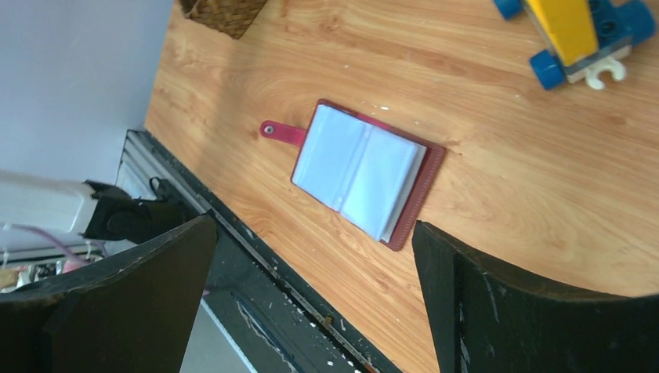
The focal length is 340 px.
nearest to cam (the surface at (375, 306)|the surface at (23, 109)): The surface at (375, 306).
the surface at (167, 197) distance from lens: 58.5 centimeters.
less depth (the surface at (420, 89) vs the surface at (598, 46)): The surface at (598, 46).
